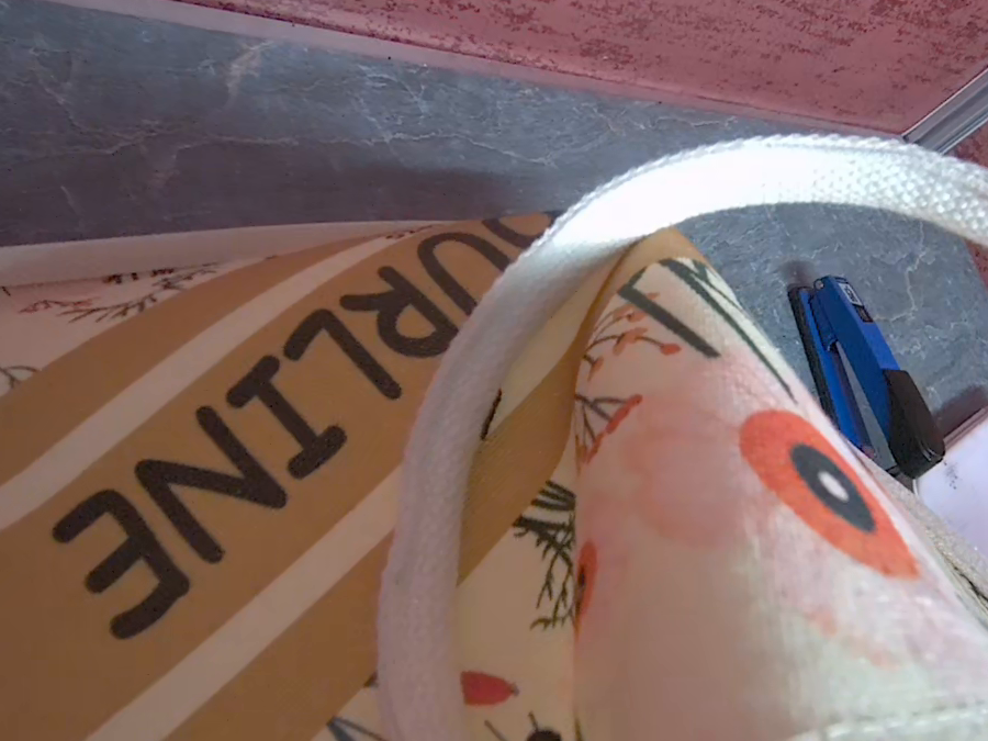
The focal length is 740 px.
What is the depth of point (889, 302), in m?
0.64
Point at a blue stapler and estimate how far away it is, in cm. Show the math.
Position in the image: (838, 332)
Opposite edges: (797, 286), (921, 472)
Apparent span = √((921 - 797)² + (472 - 286)²) = 224 px
Physical span ≈ 15.2 cm
Distance from the camera = focal length × physical span / apparent span = 740 × 15.2 / 224 = 50.2 cm
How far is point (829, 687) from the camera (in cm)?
7.3
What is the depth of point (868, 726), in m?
0.07
